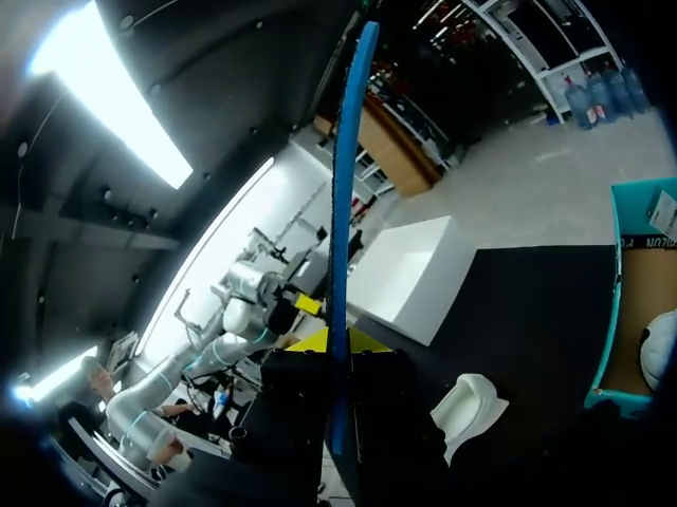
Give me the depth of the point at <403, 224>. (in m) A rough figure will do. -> 3.14 metres from the camera.
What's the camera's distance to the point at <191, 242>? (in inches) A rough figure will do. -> That's 166 inches.
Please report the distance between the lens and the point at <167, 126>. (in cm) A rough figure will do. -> 204 centimetres or so.
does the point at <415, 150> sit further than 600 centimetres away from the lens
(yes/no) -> No
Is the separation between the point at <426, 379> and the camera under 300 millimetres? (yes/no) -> No
